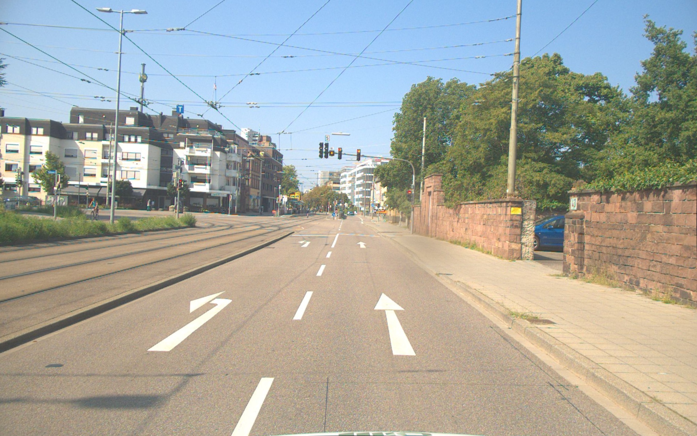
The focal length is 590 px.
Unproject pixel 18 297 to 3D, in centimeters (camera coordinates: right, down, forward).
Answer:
(-550, 130, 961)

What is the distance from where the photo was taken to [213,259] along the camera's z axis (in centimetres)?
1770

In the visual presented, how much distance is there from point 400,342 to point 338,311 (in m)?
2.39

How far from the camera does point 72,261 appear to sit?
51.1 ft

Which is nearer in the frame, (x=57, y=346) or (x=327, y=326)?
(x=57, y=346)

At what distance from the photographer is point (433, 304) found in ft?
33.5

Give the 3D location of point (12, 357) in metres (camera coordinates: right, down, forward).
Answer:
(-3.68, 1.47, 6.33)

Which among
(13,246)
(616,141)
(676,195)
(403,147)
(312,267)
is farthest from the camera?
(403,147)

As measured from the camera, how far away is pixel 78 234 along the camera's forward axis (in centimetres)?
2314

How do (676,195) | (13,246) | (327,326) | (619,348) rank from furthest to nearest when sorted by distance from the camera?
(13,246), (676,195), (327,326), (619,348)

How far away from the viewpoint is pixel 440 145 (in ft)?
172

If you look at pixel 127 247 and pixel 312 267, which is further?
pixel 127 247

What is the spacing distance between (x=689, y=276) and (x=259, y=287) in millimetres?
7991

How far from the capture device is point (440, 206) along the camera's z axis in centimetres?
3459

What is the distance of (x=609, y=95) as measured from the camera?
4718 cm

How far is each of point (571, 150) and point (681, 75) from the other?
1105 centimetres

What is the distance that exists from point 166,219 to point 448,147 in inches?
1002

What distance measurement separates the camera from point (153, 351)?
21.5 feet

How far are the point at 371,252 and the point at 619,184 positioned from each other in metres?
12.3

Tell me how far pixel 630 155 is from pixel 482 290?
103ft

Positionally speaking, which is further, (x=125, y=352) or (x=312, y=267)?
(x=312, y=267)

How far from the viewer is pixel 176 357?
250 inches

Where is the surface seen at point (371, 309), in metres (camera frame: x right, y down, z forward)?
(0.27, 1.46, 9.44)
